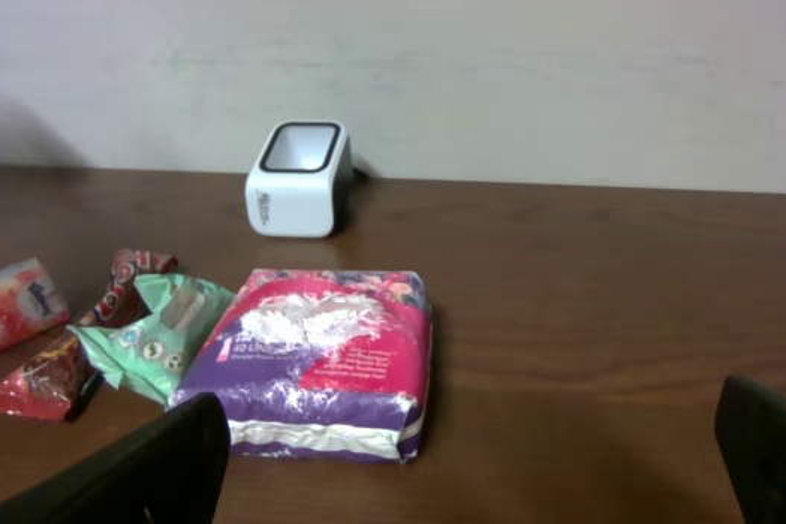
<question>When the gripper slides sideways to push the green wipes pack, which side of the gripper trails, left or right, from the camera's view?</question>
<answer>right</answer>
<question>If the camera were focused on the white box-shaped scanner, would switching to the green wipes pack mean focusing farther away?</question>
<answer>no</answer>
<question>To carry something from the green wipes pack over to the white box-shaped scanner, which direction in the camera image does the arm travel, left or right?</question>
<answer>right</answer>
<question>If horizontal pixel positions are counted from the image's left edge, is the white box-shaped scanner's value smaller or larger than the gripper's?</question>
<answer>smaller</answer>
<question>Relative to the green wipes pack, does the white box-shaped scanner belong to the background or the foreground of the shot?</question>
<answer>the background</answer>
